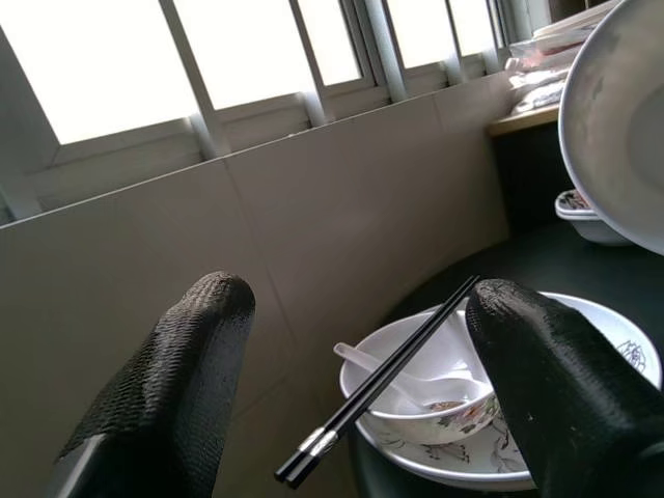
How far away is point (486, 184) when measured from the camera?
768 millimetres

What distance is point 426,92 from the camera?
0.801 meters

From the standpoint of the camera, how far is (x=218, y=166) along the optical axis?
0.395 metres

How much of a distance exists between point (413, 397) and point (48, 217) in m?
0.298

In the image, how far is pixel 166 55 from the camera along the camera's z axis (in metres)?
0.440

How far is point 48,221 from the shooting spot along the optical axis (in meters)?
0.300

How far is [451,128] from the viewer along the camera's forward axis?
69.2cm

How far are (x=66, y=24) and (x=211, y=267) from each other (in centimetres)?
26.5

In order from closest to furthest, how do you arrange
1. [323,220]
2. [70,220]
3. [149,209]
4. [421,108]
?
[70,220]
[149,209]
[323,220]
[421,108]

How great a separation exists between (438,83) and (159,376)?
87.0cm

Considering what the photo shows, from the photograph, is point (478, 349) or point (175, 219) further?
point (175, 219)

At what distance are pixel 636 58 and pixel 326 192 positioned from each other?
326 millimetres

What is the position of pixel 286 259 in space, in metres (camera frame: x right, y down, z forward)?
(-0.051, 0.011, 0.449)

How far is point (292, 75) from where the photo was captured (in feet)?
1.876

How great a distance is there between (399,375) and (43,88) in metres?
0.398

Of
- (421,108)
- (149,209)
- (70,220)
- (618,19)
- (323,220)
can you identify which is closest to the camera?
(618,19)

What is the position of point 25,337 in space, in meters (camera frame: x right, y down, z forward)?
(-0.215, 0.061, 0.290)

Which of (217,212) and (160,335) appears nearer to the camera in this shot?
(160,335)

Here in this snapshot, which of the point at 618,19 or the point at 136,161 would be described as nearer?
the point at 618,19

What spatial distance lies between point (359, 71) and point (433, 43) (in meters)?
0.228

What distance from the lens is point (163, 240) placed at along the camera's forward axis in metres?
0.358

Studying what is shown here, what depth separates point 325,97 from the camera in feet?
1.872

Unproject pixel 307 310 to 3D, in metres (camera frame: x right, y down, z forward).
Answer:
(-0.030, 0.068, 0.466)
